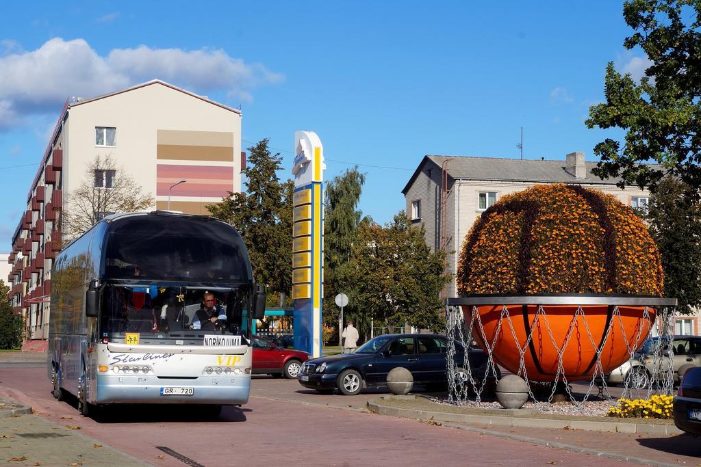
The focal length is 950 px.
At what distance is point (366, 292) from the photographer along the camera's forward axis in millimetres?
48812

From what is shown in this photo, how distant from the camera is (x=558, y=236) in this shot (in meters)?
15.9

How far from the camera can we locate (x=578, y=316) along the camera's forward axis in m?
15.8

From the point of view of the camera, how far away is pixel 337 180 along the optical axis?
6284cm

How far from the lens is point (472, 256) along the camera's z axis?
16984 millimetres

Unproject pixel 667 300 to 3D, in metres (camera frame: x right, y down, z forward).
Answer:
(5.44, 1.15, 16.23)

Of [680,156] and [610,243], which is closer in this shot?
[610,243]

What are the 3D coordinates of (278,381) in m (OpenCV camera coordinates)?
(-2.16, 4.49, 28.61)

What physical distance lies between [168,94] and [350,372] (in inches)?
2115

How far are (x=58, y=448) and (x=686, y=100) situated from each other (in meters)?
16.9

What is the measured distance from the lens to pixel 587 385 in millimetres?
25172

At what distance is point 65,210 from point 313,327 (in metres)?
36.8

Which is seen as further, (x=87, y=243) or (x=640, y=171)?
(x=640, y=171)

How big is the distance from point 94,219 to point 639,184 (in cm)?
4237

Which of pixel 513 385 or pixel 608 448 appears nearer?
pixel 608 448

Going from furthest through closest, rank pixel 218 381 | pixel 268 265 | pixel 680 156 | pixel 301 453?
pixel 268 265, pixel 680 156, pixel 218 381, pixel 301 453

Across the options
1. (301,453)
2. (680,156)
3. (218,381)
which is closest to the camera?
(301,453)

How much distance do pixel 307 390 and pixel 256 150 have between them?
31.2 metres

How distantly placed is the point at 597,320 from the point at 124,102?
60946 mm

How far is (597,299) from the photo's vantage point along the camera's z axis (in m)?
15.6

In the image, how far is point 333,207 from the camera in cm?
6319

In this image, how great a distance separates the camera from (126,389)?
1508 centimetres

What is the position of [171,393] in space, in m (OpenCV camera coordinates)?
(-2.88, 2.58, 15.23)
